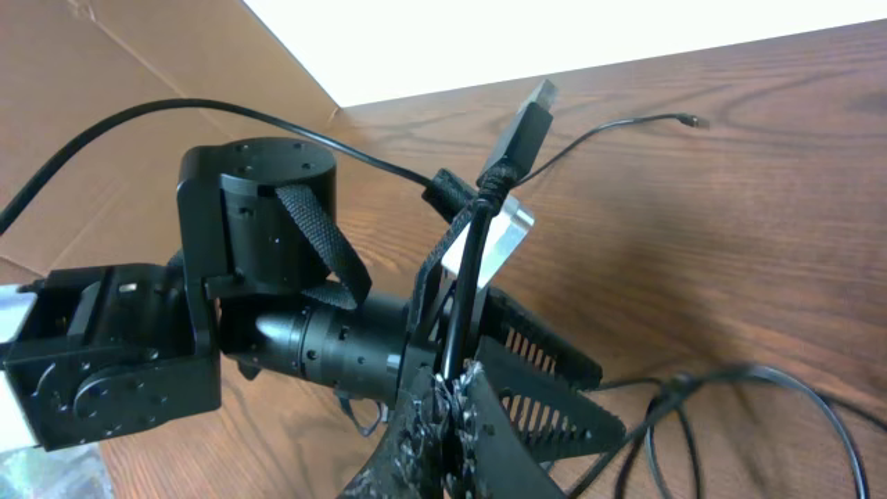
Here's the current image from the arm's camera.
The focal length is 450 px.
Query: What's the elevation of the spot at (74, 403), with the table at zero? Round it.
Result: approx. 0.28 m
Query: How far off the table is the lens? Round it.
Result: approx. 0.35 m
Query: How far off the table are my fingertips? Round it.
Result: approx. 0.27 m
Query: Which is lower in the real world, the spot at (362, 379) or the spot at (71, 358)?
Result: the spot at (362, 379)
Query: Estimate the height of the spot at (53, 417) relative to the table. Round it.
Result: approx. 0.28 m
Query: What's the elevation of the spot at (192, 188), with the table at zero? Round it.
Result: approx. 0.30 m
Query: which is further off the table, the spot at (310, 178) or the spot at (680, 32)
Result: the spot at (310, 178)
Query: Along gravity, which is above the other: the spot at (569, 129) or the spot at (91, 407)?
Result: the spot at (91, 407)
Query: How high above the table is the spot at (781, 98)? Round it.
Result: approx. 0.00 m
